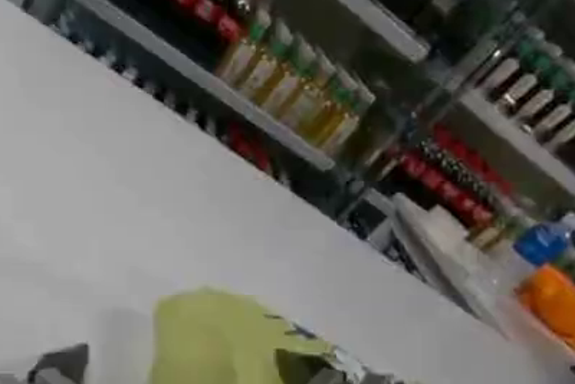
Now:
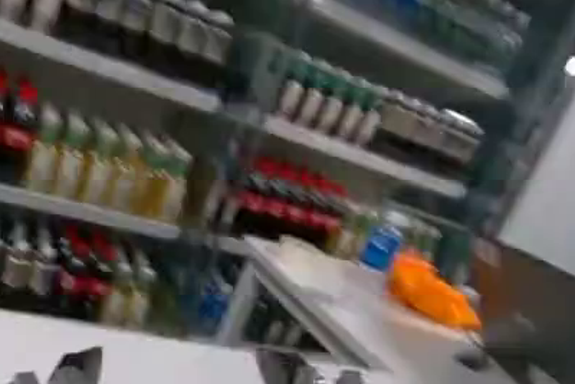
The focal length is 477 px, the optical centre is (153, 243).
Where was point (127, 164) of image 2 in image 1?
[312, 86]
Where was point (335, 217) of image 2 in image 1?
[487, 210]
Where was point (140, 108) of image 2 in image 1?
[337, 38]
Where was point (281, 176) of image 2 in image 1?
[451, 152]
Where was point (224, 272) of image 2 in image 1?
[352, 221]
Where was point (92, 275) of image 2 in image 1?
hidden
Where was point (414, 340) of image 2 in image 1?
[534, 336]
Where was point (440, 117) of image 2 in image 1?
out of view
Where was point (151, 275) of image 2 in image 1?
hidden
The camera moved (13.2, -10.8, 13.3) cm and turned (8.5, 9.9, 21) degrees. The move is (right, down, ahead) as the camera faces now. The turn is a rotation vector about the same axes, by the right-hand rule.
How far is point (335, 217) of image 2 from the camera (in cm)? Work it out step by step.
Match in image 1: (487, 210)
Lens distortion: small
Corrected for the turn = (487, 210) rotated by (-8.5, -9.9, -21) degrees = (357, 188)
Parallax in y = 188 - 217 = -29 px
Pixels from centre = 188 - 243 = -55 px
Depth = (focal length * move down - pixels from centre * move ahead) / parallax = (477 * (-10.8) - (-55) * 13.3) / (-29) = (-5151.6 - (-731.5)) / (-29) = -4420.1 / (-29) = 152.4 cm
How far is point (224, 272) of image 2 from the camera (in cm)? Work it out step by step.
Match in image 1: (352, 221)
Lens distortion: small
Corrected for the turn = (352, 221) rotated by (-8.5, -9.9, -21) degrees = (255, 238)
Parallax in y = 238 - 272 = -34 px
Pixels from centre = 238 - 243 = -5 px
Depth = (focal length * move down - pixels from centre * move ahead) / parallax = (477 * (-10.8) - (-5) * 13.3) / (-34) = (-5151.6 - (-66.5)) / (-34) = -5085.1 / (-34) = 149.6 cm
